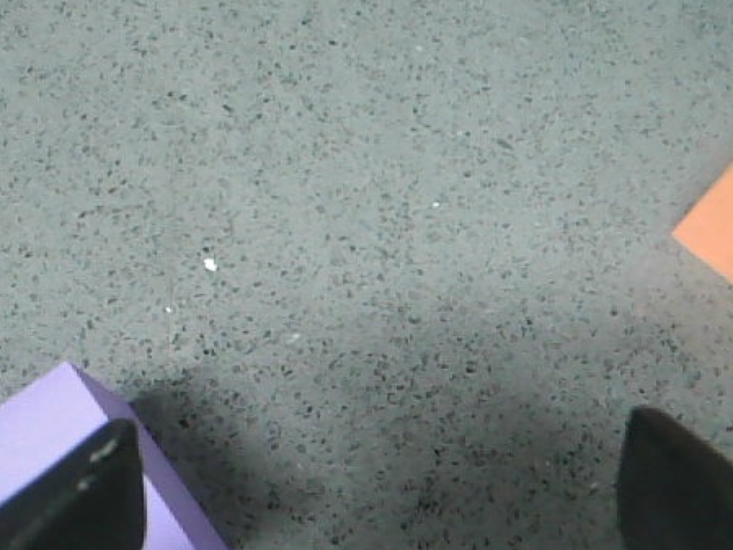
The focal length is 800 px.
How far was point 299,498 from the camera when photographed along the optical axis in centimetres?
25.9

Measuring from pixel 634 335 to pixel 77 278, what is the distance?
0.635 feet

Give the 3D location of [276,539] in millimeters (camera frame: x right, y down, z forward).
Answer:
(-28, 82, 255)

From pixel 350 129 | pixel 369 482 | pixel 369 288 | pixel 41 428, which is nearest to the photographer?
pixel 41 428

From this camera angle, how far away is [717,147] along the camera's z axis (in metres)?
0.304

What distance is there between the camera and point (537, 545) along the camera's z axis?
256 millimetres

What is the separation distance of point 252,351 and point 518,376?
3.57 inches

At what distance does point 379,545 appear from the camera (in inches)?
10.03

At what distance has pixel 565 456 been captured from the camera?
0.265m

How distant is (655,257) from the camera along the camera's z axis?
289 millimetres

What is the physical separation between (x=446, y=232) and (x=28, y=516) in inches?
8.51

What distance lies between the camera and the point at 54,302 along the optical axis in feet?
0.910

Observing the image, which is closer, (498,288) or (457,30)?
(498,288)

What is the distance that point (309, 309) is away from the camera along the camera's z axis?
279mm

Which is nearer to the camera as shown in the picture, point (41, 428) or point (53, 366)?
point (41, 428)

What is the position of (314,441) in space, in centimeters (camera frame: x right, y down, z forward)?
(-1.7, 5.4, 26.5)

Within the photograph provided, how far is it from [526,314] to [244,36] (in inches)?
6.02

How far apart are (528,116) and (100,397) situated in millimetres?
185

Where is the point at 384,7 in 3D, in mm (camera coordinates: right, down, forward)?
(7, -108, 321)

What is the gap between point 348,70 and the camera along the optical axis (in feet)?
1.019

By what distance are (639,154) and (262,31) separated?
0.153m

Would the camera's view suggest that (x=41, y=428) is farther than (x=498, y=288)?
No

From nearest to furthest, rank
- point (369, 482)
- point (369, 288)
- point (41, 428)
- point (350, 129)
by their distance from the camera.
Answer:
point (41, 428) < point (369, 482) < point (369, 288) < point (350, 129)
